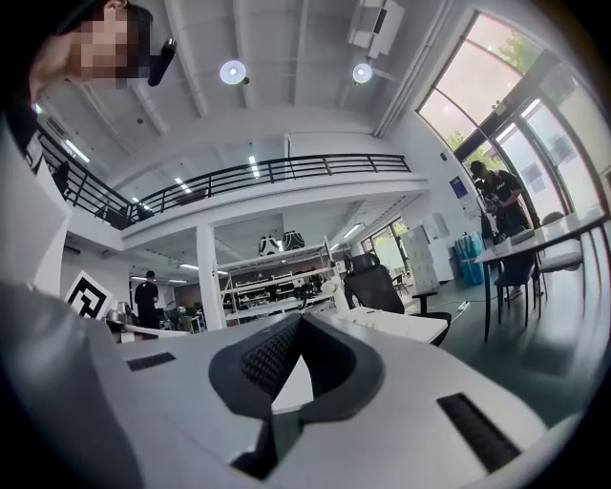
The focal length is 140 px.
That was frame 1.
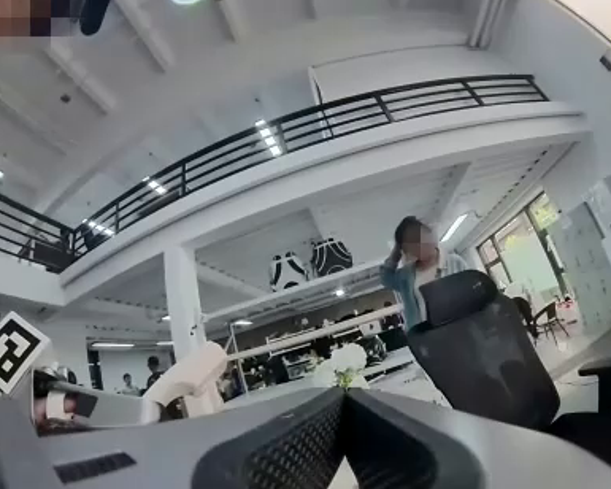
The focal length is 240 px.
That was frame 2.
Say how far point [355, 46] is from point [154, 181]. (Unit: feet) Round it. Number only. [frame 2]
12
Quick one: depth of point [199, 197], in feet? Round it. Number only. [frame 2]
8
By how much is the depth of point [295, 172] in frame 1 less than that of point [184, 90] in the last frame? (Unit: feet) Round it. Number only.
2
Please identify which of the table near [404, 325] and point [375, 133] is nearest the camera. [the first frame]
table near [404, 325]
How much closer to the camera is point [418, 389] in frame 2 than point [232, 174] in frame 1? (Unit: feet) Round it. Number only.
4
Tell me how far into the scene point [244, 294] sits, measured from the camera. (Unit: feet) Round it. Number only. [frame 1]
22
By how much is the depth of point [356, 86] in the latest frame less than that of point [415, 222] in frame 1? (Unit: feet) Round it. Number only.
2
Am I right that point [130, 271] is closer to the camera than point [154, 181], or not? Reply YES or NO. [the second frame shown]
YES.
